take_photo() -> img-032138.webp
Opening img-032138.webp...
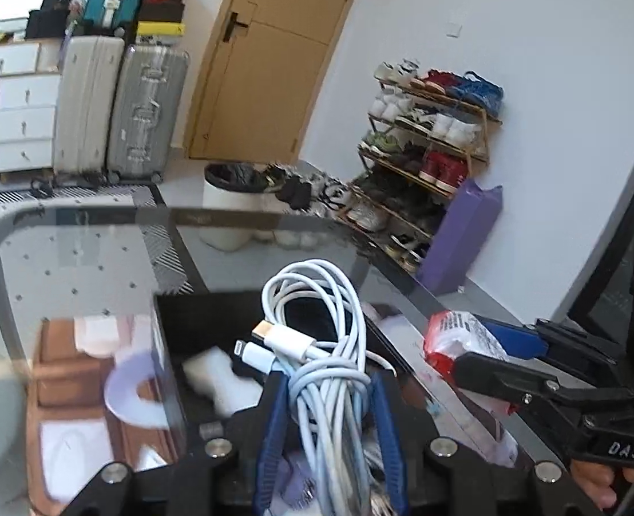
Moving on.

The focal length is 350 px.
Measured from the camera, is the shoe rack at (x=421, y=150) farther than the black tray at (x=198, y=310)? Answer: Yes.
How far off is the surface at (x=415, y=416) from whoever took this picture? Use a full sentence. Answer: Looking through the camera, the surface at (x=415, y=416) is about 0.09 meters away.
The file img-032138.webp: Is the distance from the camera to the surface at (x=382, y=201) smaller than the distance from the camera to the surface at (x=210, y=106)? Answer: Yes.
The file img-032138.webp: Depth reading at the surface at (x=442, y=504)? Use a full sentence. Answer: Looking through the camera, the surface at (x=442, y=504) is about 0.06 meters away.
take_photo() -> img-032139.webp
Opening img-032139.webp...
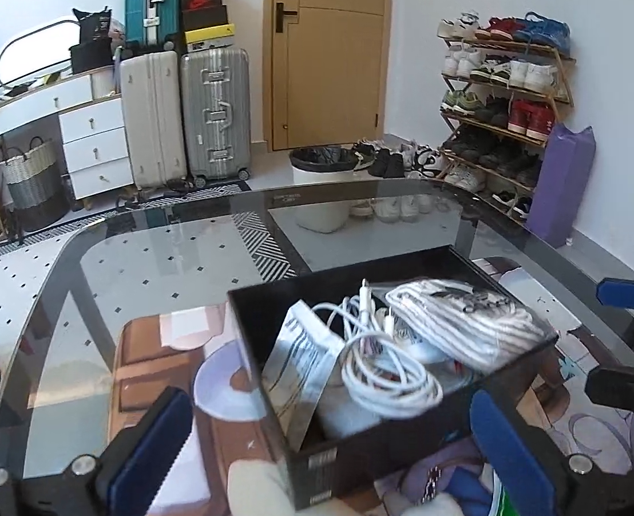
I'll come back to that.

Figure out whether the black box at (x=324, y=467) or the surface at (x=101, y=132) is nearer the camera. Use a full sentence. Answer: Between the surface at (x=101, y=132) and the black box at (x=324, y=467), the lens is nearest to the black box at (x=324, y=467).
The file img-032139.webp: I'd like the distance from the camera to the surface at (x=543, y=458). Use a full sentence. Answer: The camera is separated from the surface at (x=543, y=458) by 0.06 meters.
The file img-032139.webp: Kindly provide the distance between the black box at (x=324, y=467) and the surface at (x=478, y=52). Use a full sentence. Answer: The surface at (x=478, y=52) lies at a distance from the black box at (x=324, y=467) of about 1.83 meters.
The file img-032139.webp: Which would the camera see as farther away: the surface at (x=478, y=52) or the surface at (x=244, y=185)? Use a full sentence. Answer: Given the surface at (x=478, y=52) and the surface at (x=244, y=185), the farther one from the lens is the surface at (x=244, y=185).
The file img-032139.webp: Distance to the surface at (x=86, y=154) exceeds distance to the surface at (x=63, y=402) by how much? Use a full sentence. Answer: How much farther the surface at (x=86, y=154) is than the surface at (x=63, y=402) from the camera: 1.26 meters.
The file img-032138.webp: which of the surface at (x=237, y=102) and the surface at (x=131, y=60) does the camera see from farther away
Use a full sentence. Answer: Of the pair the surface at (x=237, y=102) and the surface at (x=131, y=60), the one farther out is the surface at (x=237, y=102).
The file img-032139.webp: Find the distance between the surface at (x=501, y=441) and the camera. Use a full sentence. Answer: From where the picture was taken, the surface at (x=501, y=441) is about 0.08 meters away.
